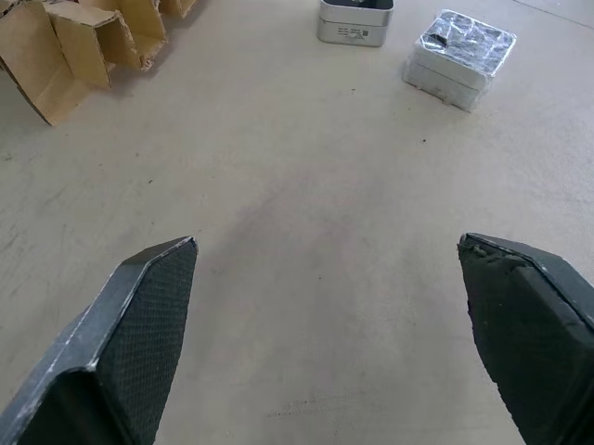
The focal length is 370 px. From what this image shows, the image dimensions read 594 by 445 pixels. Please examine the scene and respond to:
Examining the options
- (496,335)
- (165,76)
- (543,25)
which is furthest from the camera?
(543,25)

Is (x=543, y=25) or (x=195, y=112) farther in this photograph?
(x=543, y=25)

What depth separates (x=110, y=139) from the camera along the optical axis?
0.16m

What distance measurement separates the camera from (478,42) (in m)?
0.19

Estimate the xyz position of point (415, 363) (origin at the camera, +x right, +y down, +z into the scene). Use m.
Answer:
(0.040, 0.046, 0.119)

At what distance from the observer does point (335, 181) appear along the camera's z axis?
0.520 feet

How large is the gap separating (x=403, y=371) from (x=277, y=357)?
0.04 meters

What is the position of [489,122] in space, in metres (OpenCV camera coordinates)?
(0.100, -0.050, 0.185)

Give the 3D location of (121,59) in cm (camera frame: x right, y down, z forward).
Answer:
(-8.3, -7.9, 17.7)

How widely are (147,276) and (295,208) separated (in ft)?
0.28

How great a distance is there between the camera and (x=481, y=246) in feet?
0.29

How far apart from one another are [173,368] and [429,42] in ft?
0.61

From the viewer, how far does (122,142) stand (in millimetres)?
161

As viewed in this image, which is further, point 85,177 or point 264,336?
point 85,177

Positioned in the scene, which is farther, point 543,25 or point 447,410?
point 543,25

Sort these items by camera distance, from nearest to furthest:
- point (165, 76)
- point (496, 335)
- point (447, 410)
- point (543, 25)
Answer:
point (496, 335) → point (447, 410) → point (165, 76) → point (543, 25)

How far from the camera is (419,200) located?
0.513 ft

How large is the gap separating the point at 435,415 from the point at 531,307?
6.0cm

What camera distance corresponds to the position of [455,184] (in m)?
0.16

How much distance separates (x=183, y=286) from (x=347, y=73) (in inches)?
6.08

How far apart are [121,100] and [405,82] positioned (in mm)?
145

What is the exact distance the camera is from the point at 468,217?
0.502 ft

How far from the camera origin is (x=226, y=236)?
0.14 metres
